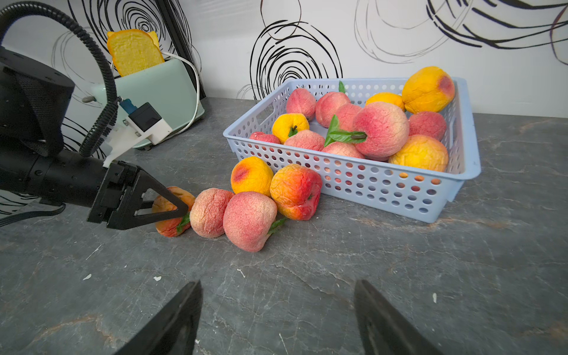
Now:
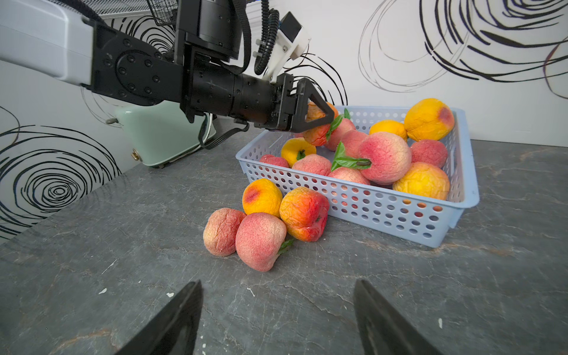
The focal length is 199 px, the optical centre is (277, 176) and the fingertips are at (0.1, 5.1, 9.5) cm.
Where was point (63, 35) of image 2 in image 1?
out of view
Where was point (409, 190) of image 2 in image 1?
[406, 163]
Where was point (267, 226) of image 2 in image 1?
[256, 205]
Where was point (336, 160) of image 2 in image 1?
[330, 134]
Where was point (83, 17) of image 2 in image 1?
out of view
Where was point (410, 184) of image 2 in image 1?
[407, 157]
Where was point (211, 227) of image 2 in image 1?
[198, 207]
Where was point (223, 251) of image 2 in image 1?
[211, 233]
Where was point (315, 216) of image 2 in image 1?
[307, 194]
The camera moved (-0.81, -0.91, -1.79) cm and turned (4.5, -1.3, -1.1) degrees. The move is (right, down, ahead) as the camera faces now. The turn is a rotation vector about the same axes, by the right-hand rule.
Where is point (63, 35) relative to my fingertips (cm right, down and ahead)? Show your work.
Match in image 1: out of view, so can't triangulate
Depth by eye ≈ 16.5 cm
Right of the camera ≈ -17.9 cm
Down from the camera ≈ -11.0 cm
From the fingertips = (right, down, depth) - fingertips = (-17.9, -11.0, 16.5) - (0.1, 5.1, 9.5) = (-18.0, -16.1, 7.0) cm
Between the fingers? no
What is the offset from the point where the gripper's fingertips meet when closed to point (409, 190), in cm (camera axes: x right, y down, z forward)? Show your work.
Match in image 1: (406, 163)
Lens distortion: small
Without the rotation = (406, 163) rotated by (-4.5, 1.3, 1.1) degrees = (412, 181)
Parallax in y = 181 - 190 = -9 px, too small to triangulate
Depth by eye ≈ 26.8 cm
Right of the camera ≈ 17.8 cm
Down from the camera ≈ 1.7 cm
From the fingertips = (right, down, depth) - fingertips = (17.8, 1.7, 26.8) - (0.1, 5.1, 9.5) = (17.7, -3.4, 17.3) cm
Between the fingers? no
